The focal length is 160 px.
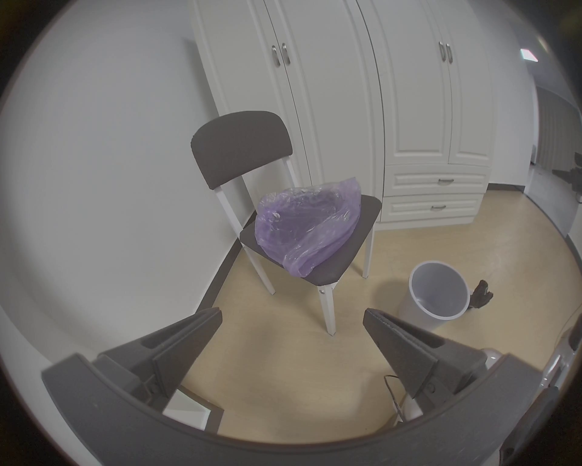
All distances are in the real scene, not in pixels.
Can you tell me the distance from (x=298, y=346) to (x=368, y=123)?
1.04 m

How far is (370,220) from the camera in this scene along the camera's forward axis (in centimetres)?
42.2

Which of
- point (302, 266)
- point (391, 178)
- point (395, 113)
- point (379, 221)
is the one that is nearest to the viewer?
point (302, 266)

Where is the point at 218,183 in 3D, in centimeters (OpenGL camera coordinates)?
(-21.9, 15.4, -44.4)

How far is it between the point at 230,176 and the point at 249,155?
0.332 feet

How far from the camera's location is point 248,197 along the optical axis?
1.31 metres

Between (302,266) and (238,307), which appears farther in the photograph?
(238,307)

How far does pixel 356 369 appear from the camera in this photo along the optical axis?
438 mm

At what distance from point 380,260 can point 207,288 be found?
0.99m

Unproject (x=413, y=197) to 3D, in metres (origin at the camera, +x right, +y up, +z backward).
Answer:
(0.722, 0.211, -0.766)

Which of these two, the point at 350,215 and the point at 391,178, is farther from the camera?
the point at 391,178

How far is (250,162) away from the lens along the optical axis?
0.50 m

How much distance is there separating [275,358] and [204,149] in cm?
80.0

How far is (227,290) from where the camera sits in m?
0.89

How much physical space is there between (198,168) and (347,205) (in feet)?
2.83

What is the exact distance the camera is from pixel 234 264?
1.06 meters

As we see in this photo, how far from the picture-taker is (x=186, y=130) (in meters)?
0.70

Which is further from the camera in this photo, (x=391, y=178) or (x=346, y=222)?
(x=391, y=178)

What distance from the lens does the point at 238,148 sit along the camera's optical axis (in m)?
0.46

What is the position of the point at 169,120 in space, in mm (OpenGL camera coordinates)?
(-634, 595, -579)

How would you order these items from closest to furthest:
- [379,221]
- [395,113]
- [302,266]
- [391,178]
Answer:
1. [302,266]
2. [395,113]
3. [391,178]
4. [379,221]

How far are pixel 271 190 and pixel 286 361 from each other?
34.31 inches

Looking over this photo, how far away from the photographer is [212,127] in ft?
1.27
